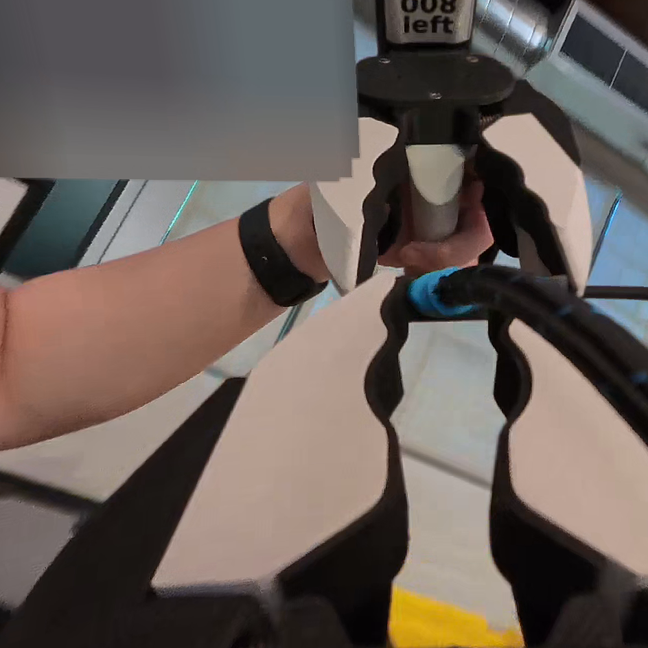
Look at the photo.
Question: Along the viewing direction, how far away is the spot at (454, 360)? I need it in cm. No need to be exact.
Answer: Roughly 316 cm.

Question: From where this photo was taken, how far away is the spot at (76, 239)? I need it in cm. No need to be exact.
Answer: The spot at (76, 239) sits about 143 cm away.

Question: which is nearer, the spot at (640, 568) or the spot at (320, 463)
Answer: The spot at (640, 568) is closer.

